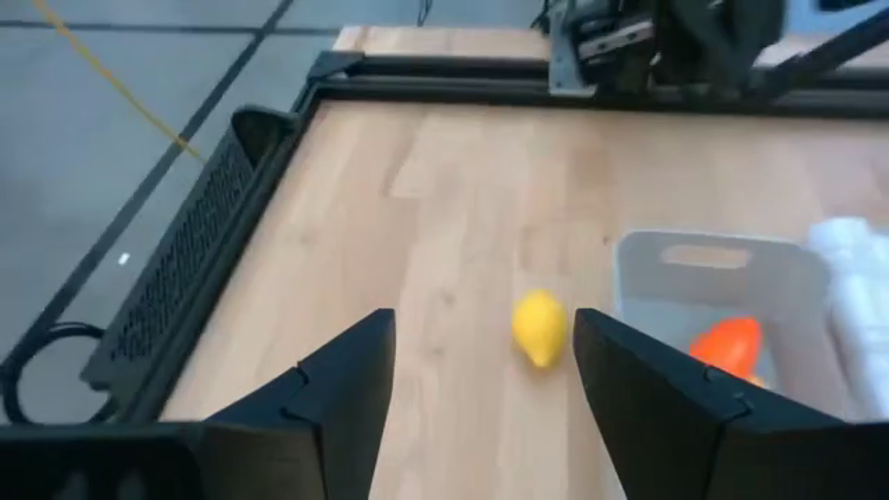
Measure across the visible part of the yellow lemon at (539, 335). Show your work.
Physical size ~ 5.6 cm
Opposite edges: (539, 290), (539, 367)
Size in pixels = 367 - 290 = 77 px
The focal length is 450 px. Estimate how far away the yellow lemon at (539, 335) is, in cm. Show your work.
Depth = focal length * physical size / size in pixels = 450 * 5.6 / 77 = 32.7 cm
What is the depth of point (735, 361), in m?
0.30
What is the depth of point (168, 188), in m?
1.75
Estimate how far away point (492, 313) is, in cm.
37.2
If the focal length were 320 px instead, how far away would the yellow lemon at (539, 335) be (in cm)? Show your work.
Depth = focal length * physical size / size in pixels = 320 * 5.6 / 77 = 23.3 cm
